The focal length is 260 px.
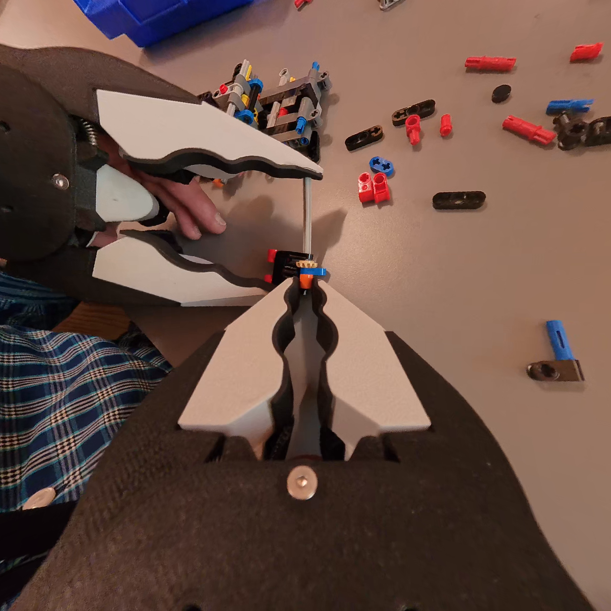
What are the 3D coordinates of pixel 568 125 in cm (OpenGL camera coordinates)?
(11.6, 7.9, -11.3)

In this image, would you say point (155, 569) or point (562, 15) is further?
point (562, 15)

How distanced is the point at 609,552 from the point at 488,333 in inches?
3.16

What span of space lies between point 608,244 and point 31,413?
296 millimetres

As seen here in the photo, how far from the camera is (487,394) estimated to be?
0.11m

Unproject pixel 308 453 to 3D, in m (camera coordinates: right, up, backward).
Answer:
(0.002, -0.080, -0.138)

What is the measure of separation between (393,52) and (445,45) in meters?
0.03

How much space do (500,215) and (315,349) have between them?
114 mm

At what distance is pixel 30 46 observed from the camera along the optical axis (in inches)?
23.36

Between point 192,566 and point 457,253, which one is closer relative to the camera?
point 192,566

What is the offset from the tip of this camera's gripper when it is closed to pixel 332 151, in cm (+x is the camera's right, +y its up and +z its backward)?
(1.8, 8.9, -2.1)

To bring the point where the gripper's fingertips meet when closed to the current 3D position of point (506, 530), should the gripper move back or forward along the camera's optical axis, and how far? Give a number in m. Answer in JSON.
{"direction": "back", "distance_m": 0.106}

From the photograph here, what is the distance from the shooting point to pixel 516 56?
0.14 m

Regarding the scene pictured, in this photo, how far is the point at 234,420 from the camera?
6.4 centimetres

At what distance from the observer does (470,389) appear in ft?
0.37

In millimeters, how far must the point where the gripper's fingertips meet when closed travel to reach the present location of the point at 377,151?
92

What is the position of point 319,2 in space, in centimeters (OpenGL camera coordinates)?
(1.2, 24.9, -21.0)

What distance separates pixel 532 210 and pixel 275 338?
0.431ft

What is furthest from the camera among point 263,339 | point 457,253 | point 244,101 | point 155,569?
point 244,101

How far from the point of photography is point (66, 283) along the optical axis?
12.1 cm

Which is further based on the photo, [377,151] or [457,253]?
[377,151]

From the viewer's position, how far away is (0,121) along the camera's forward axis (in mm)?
98

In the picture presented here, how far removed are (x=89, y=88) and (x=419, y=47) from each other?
186 millimetres

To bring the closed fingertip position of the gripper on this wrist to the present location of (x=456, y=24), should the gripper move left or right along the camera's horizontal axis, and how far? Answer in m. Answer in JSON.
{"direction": "right", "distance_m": 0.091}

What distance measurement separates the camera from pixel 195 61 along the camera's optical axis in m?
0.27

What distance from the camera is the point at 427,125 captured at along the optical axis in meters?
0.15

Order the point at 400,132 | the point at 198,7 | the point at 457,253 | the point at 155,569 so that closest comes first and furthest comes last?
the point at 155,569
the point at 457,253
the point at 400,132
the point at 198,7
